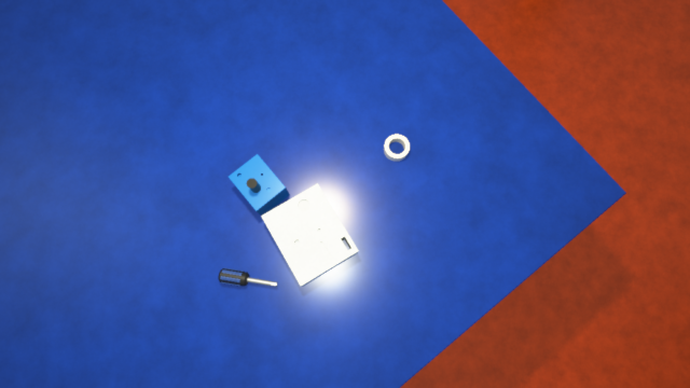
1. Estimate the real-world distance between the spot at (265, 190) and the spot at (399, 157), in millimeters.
roughly 254 millimeters
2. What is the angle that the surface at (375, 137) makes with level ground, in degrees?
roughly 0°
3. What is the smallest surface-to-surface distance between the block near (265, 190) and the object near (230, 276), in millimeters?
roughly 102 millimeters
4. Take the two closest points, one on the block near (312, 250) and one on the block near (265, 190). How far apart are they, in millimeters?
roughly 9 millimeters
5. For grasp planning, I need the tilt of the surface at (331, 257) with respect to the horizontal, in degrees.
roughly 6°
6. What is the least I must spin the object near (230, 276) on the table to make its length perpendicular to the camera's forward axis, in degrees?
roughly 9°
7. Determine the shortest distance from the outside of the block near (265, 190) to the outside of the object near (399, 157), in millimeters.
roughly 198 millimeters
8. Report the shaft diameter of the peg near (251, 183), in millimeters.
roughly 17 millimeters
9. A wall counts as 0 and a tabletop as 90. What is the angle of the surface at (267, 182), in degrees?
roughly 89°
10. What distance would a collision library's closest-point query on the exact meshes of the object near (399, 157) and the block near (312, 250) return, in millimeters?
roughly 144 millimeters
